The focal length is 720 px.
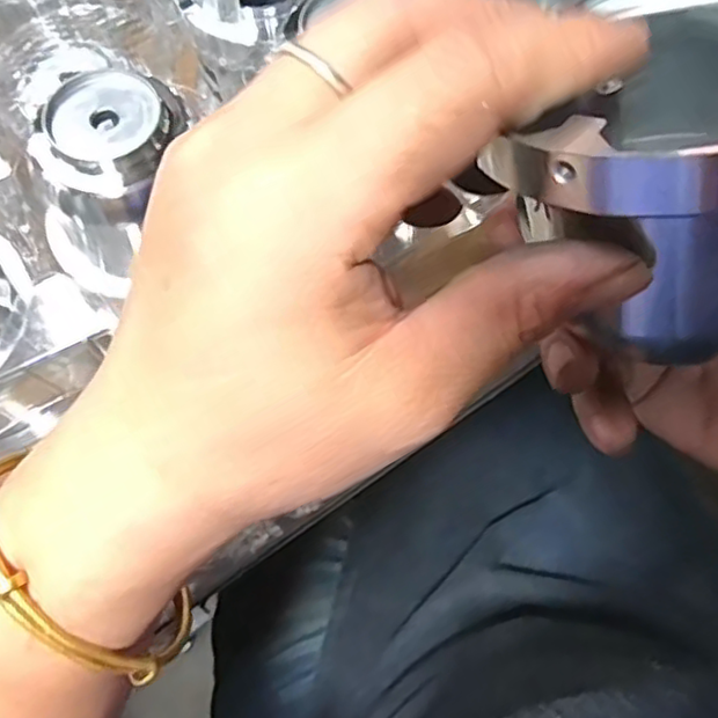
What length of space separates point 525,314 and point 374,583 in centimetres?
42.6

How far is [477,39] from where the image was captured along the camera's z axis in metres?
0.11

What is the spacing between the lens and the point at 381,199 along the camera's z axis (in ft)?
0.37

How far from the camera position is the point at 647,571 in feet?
1.59

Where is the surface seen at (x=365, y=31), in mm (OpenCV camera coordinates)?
(1, -59, 126)

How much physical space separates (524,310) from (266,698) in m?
0.42

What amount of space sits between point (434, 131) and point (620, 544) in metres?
0.45

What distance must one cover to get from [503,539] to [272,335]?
0.42m

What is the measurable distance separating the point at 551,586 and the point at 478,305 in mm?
380

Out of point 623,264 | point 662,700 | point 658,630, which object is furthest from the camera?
point 658,630

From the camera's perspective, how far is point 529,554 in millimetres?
501

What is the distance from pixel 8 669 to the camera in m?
0.16

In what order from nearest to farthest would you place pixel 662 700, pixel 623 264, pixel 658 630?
pixel 623 264, pixel 662 700, pixel 658 630

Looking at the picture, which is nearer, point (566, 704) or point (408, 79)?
point (408, 79)

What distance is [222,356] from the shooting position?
0.12 metres

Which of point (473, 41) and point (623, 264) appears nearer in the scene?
point (473, 41)

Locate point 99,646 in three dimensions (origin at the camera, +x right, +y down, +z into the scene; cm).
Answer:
(-5.5, 6.1, 16.2)

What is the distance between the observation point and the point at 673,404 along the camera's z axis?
0.728ft

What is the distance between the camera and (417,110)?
0.363ft

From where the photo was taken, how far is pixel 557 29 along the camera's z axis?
0.381 ft

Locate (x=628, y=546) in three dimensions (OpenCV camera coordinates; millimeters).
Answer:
(188, 128, 498)

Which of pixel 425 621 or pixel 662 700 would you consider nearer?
pixel 662 700

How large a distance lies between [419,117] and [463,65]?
0.036 feet
